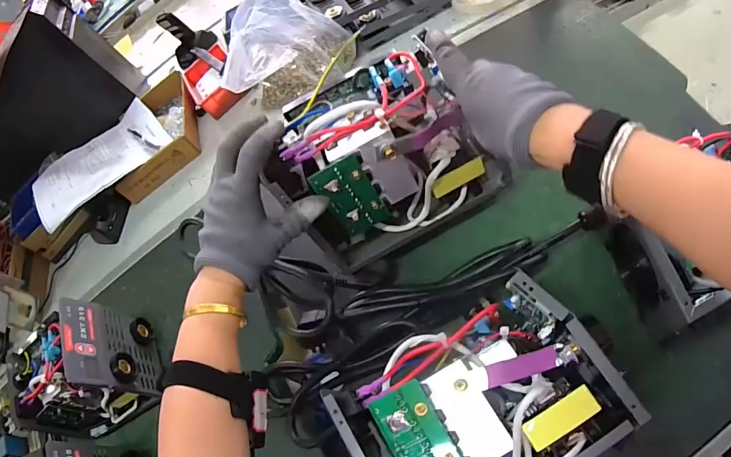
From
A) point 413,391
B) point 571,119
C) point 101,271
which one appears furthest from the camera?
point 101,271

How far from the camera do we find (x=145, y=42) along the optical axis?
1.247m

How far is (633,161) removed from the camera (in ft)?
0.740

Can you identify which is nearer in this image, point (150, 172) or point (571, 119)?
point (571, 119)

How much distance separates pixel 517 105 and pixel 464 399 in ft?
0.743

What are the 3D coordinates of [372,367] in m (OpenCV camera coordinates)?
(0.004, 0.146, 0.450)

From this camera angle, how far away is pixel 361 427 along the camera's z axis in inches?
13.29

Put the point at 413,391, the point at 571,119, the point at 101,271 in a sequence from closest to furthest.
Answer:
the point at 571,119 → the point at 413,391 → the point at 101,271

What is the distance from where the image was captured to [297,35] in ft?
2.052

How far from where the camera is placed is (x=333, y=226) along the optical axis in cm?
42.7

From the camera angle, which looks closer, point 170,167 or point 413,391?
point 413,391

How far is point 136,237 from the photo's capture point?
2.249 ft

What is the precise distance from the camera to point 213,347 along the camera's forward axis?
1.030 feet

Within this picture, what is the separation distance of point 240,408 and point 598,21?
2.108ft

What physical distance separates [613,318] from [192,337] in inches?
15.07

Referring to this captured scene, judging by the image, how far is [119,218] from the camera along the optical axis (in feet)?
2.395

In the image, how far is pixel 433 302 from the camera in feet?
1.440

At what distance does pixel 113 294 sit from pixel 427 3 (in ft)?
2.297

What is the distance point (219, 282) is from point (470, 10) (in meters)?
0.541

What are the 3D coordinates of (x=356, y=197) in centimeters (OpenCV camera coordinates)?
(-0.8, -2.8, 41.3)

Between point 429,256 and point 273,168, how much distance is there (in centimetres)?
20.1

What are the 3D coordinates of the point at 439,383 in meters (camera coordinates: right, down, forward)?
(0.055, 0.124, 0.333)
